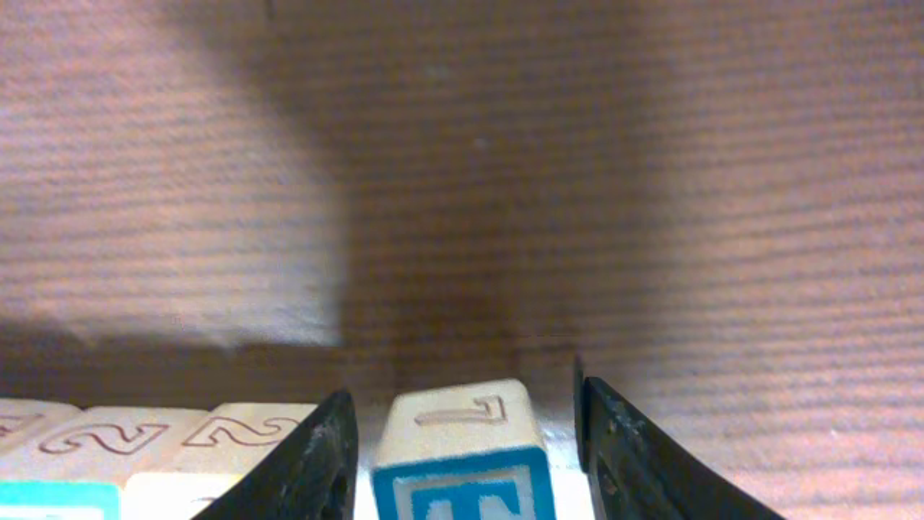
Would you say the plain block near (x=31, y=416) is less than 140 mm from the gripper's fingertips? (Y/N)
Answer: Y
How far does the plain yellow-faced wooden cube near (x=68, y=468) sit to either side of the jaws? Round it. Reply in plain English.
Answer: The side-to-side move that centers the gripper on the plain yellow-faced wooden cube near (x=68, y=468) is 7 cm to the left.
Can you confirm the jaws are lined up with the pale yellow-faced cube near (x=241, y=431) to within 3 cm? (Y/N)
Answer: N
